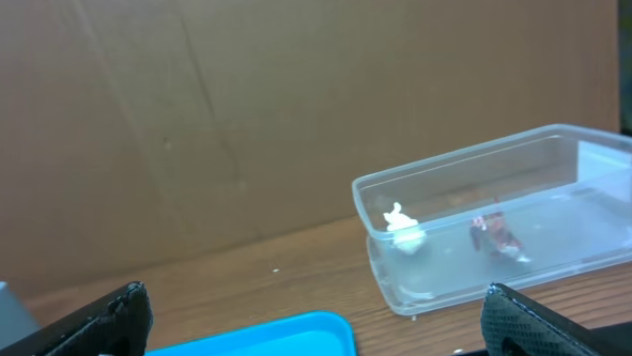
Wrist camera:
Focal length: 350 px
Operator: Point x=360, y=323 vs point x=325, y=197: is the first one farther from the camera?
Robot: No.
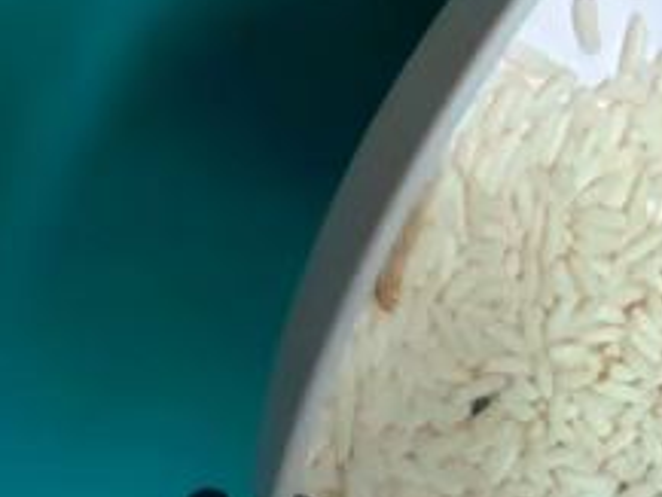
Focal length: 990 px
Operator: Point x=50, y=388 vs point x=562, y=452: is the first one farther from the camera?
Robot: Yes.
